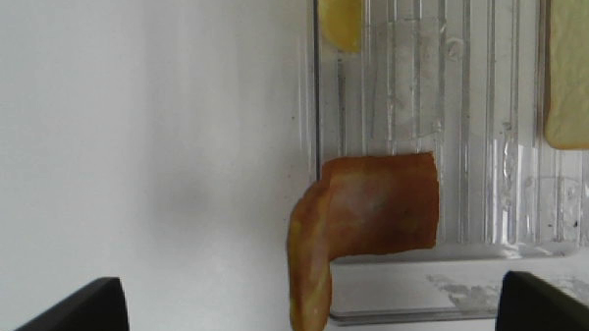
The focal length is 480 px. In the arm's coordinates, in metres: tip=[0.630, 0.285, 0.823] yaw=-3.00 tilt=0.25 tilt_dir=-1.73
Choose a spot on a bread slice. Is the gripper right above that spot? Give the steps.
Bread slice: at (587, 55)
Where the gripper would land: (308, 296)
Gap right in the image ≈ 0.111 m
Gap up in the image ≈ 0.074 m
Image right, in the arm's axes = (cos(yaw), sin(yaw)) = (cos(-3.00), sin(-3.00)) = (-0.990, -0.141)
Image up, in the arm's axes = (-sin(yaw), cos(yaw)) = (0.141, -0.990)
Move = gap right * image right + gap up * image up = 0.111 * (-0.990, -0.141) + 0.074 * (0.141, -0.990) = (-0.099, -0.089) m
Target = tip + move = (0.630, 0.285) + (-0.099, -0.089) = (0.531, 0.196) m
Length of the move = sqrt((-0.099)^2 + (-0.089)^2) = 0.133 m
Lined up (within 0.02 m)? 0.133 >= 0.02, so no
